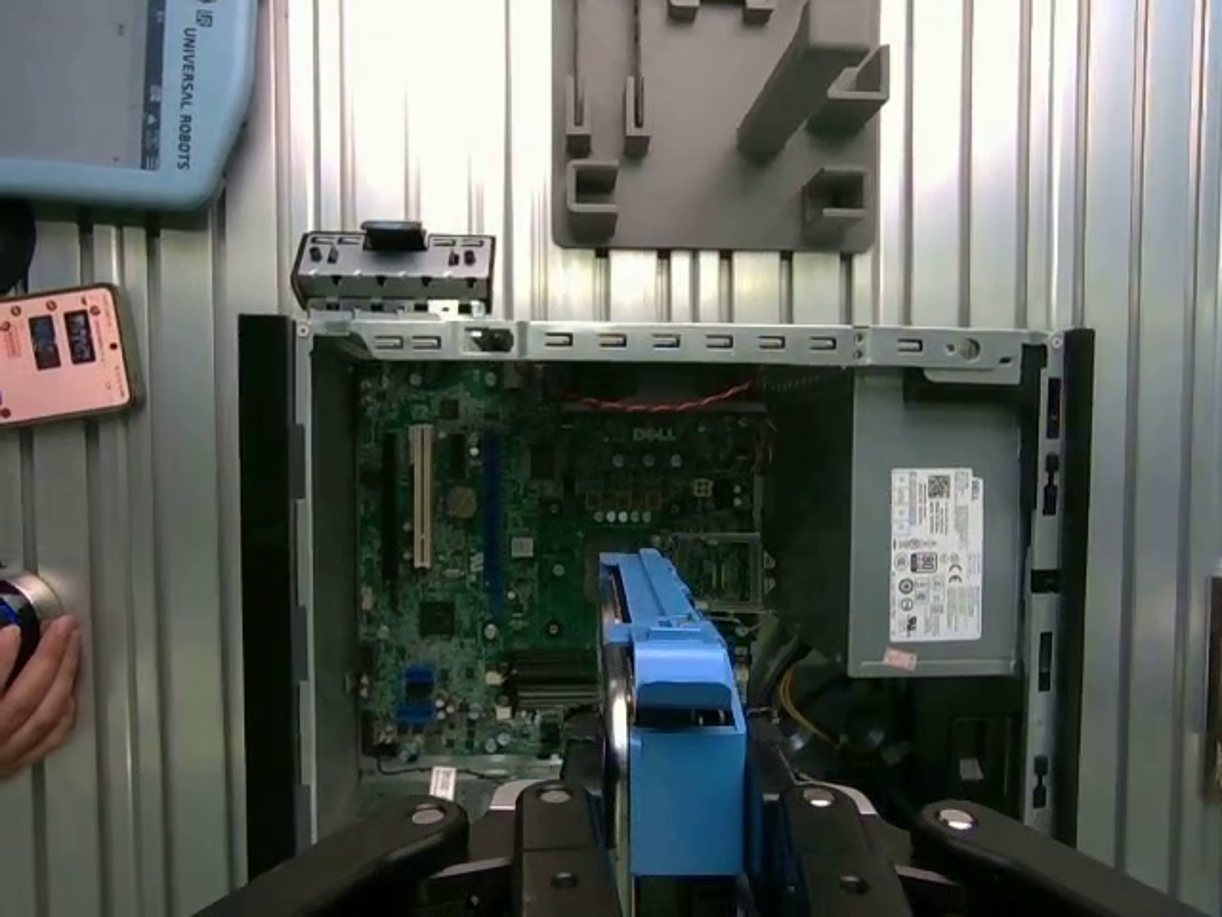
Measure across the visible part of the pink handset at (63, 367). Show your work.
Real size ≈ 7.4 cm
Edge pixels: (52, 293), (71, 416)
Size in the image = √((71 - 52)² + (416 - 293)²) = 124 px
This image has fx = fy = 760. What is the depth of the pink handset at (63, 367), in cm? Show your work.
Depth = focal length × real size / size in the image = 760 × 7.4 / 124 = 45.4 cm
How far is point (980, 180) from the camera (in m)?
0.494
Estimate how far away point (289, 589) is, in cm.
30.8
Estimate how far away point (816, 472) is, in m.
0.381
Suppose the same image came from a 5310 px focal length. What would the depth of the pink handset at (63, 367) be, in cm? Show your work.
Depth = focal length × real size / size in the image = 5310 × 7.4 / 124 = 316.9 cm
